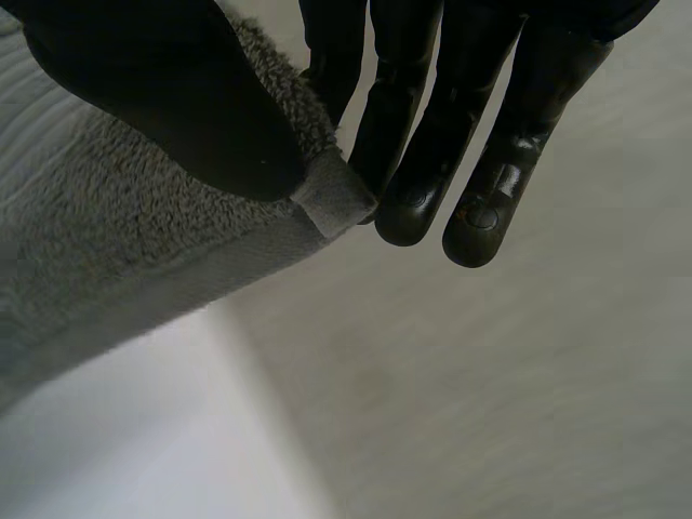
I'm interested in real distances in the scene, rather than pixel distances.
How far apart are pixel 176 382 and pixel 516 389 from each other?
425mm

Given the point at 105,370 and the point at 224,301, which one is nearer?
the point at 105,370

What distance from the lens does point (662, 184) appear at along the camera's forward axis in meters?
0.51

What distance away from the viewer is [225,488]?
49.0 cm

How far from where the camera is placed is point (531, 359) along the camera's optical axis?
541mm

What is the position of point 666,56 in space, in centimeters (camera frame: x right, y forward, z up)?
(38.3, 49.9, 23.6)

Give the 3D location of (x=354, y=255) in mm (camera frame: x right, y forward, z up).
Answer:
(16, 579, 0)

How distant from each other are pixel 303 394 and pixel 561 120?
1.615ft

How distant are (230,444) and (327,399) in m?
0.14

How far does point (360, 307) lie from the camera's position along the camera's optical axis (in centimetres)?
57.9

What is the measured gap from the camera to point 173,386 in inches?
19.76

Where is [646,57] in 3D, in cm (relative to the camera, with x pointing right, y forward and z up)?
(36.2, 50.3, 23.6)

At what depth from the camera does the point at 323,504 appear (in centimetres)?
59.9

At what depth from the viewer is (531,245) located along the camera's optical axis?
535 mm

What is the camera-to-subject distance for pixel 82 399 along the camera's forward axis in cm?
39.7

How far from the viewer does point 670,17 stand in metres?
0.50

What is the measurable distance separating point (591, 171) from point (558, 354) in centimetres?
23.1

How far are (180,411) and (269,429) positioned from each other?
159 mm

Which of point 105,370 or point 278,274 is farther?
point 278,274

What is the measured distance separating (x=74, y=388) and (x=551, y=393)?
539 mm
